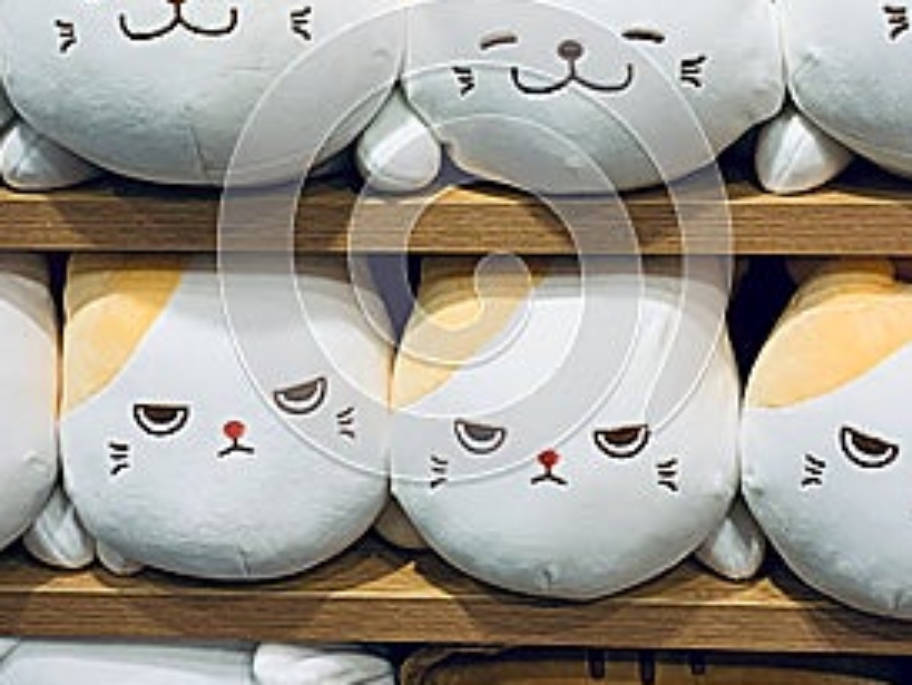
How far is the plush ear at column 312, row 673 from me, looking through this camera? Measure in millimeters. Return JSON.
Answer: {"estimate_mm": 1928}
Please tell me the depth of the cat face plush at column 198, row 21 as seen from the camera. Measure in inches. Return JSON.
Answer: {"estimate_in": 69.3}
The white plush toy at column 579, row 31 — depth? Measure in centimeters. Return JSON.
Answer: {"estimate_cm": 176.4}
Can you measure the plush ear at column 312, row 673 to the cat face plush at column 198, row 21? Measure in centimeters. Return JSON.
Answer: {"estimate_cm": 41.9}
